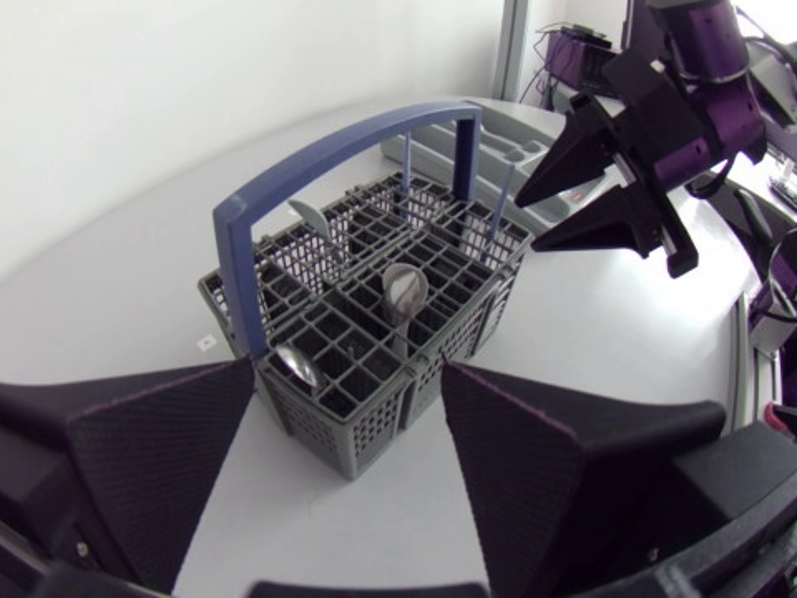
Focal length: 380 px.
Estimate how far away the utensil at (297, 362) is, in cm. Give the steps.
True span ≈ 2.9 cm
Edges: (280, 345), (319, 384)
Span in the image = sqrt((319 - 280)^2 + (384 - 345)^2) = 55 px
Distance from the camera = focal length * true span / span in the image = 380 * 2.9 / 55 = 20.0 cm
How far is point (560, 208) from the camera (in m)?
0.488
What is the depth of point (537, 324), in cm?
36.6
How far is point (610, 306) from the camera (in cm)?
38.1
